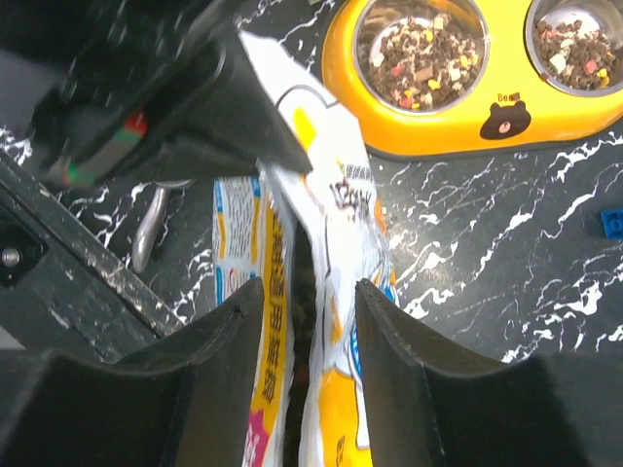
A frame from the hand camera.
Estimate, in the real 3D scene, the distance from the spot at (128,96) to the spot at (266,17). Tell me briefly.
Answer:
Looks like 0.40 m.
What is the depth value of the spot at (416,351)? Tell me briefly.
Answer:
About 0.08 m.
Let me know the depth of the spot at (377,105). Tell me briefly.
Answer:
About 0.39 m.
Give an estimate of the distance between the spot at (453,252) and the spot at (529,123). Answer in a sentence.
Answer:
I get 0.16 m.
